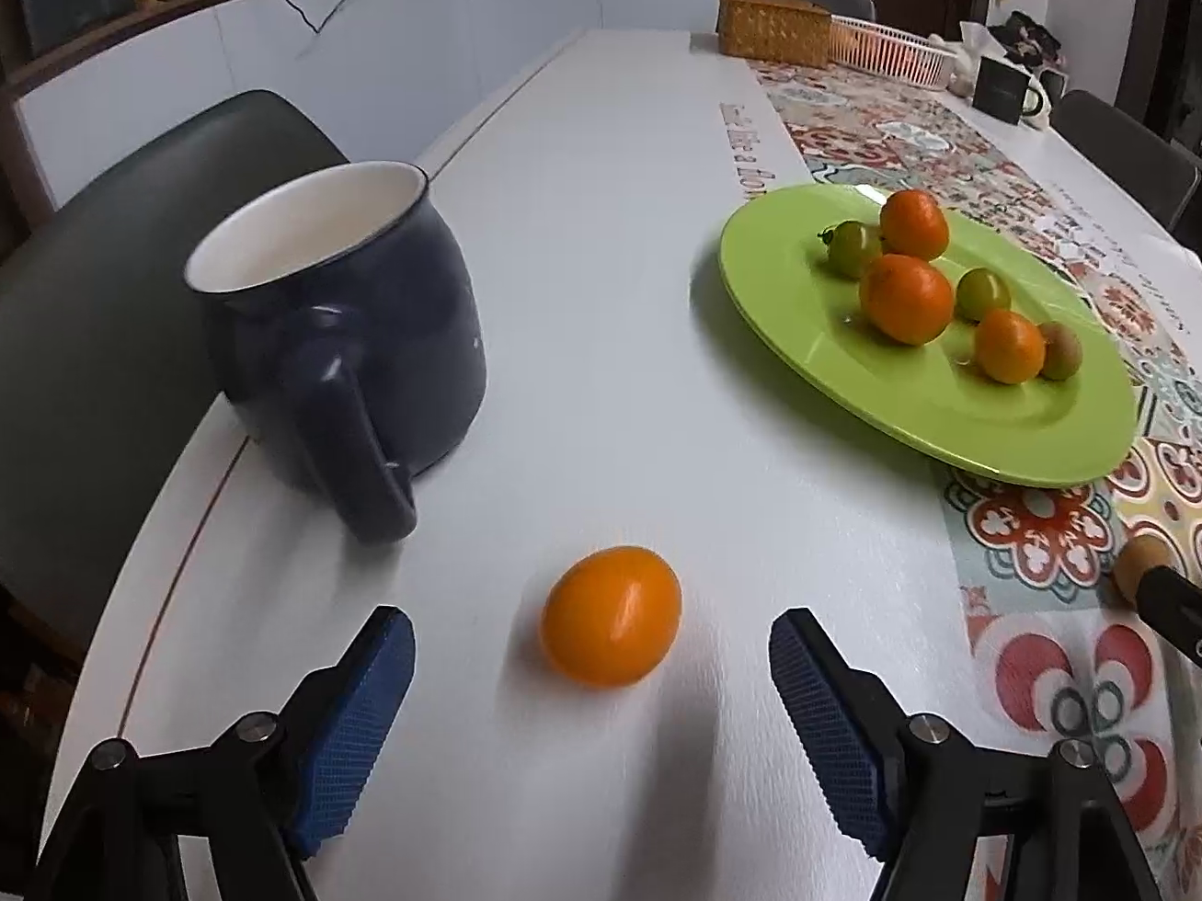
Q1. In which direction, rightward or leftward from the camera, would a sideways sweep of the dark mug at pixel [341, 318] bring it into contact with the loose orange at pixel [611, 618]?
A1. rightward

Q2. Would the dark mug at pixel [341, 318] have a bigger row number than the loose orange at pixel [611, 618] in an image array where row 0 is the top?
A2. no

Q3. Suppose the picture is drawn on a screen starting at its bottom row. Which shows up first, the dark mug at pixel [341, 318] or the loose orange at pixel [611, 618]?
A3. the loose orange

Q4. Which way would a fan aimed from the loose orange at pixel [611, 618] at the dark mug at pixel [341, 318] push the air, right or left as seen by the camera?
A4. left

